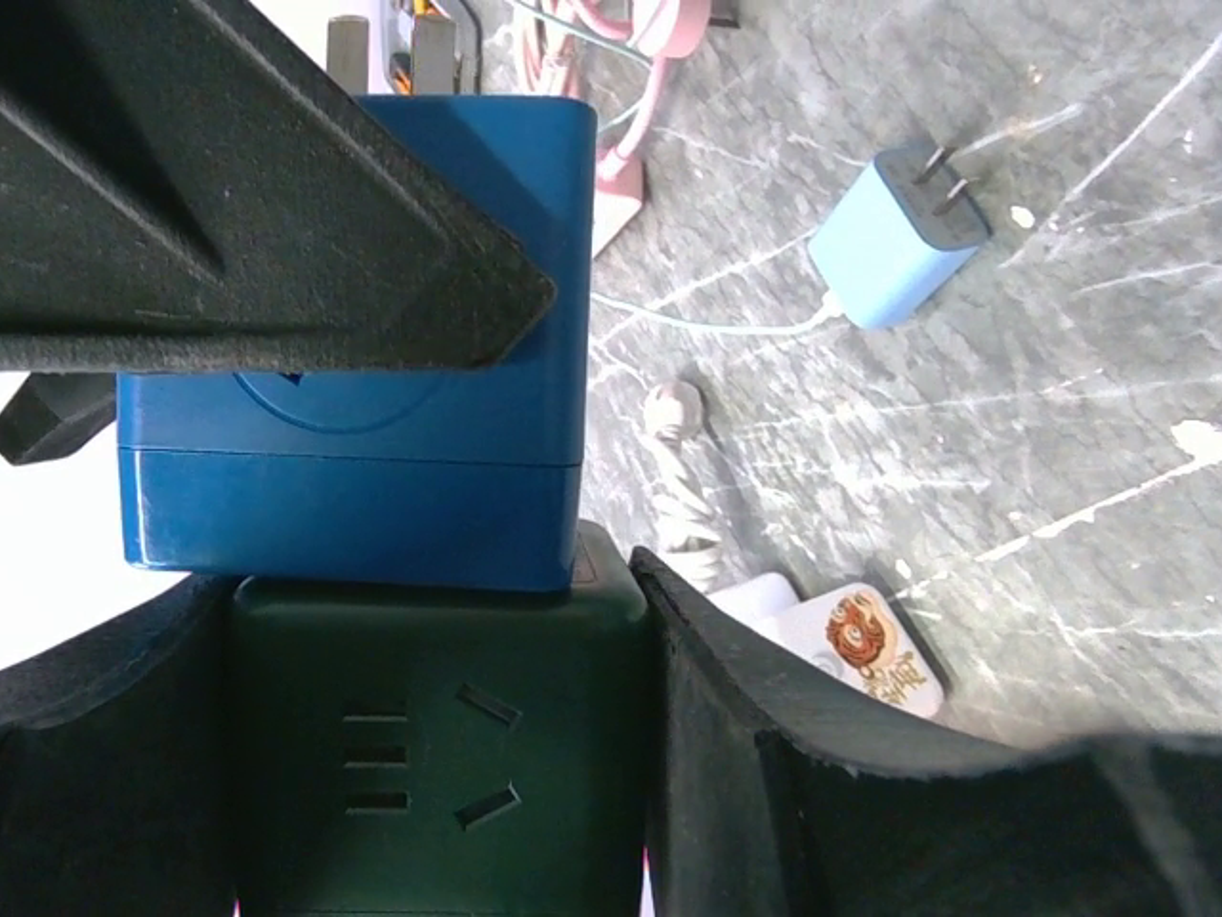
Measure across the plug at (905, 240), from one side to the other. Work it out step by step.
True size ~ 4.3 cm
Opposite edges: (851, 186), (946, 281)
Size in the image = sqrt((946 - 851)**2 + (281 - 186)**2) = 134 px
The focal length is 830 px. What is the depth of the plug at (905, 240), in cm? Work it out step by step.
Distance = focal length * true size / size in the image = 830 * 4.3 / 134 = 26.6 cm
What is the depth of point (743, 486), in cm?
42.2
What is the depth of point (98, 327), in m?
0.092
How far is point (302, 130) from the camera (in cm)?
8.8
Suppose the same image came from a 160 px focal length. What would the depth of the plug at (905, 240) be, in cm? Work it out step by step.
Distance = focal length * true size / size in the image = 160 * 4.3 / 134 = 5.1 cm
